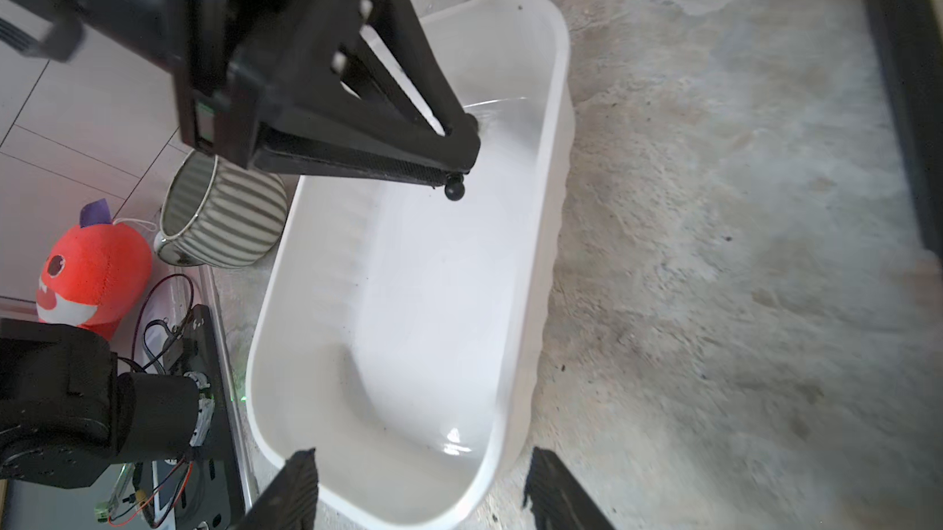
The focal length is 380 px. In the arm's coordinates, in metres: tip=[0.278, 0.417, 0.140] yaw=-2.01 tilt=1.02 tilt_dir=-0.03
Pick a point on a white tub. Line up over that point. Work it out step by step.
White tub: pixel (396, 346)
Going straight down, the gripper lands at: (497, 464)
Offset right in the picture ≈ -0.090 m
Offset up in the picture ≈ 0.060 m
Picture right, in the arm's axes = (cos(yaw), sin(yaw)) = (cos(-2.01), sin(-2.01)) = (-0.425, -0.905)
Picture up, in the arm's axes = (-sin(yaw), cos(yaw)) = (0.905, -0.425)
Move = offset right · picture right + offset up · picture up = -0.090 · (-0.425, -0.905) + 0.060 · (0.905, -0.425) = (0.093, 0.056) m
Goal = tip + move = (0.278, 0.417) + (0.093, 0.056) = (0.371, 0.473) m
Distance to move = √(0.093² + 0.056²) = 0.109 m
Lined up to begin with (within 0.02 m)? 0.109 ≥ 0.02, so no
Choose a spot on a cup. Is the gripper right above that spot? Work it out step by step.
Cup: pixel (225, 206)
Going straight down, the gripper lands at: (497, 464)
Offset right in the picture ≈ -0.215 m
Offset up in the picture ≈ 0.168 m
Picture right, in the arm's axes = (cos(yaw), sin(yaw)) = (cos(-2.01), sin(-2.01)) = (-0.425, -0.905)
Picture up, in the arm's axes = (-sin(yaw), cos(yaw)) = (0.905, -0.425)
Move = offset right · picture right + offset up · picture up = -0.215 · (-0.425, -0.905) + 0.168 · (0.905, -0.425) = (0.243, 0.123) m
Goal = tip + move = (0.278, 0.417) + (0.243, 0.123) = (0.521, 0.540) m
Distance to move = √(0.243² + 0.123²) = 0.272 m
Lined up (within 0.02 m)? 0.272 ≥ 0.02, so no
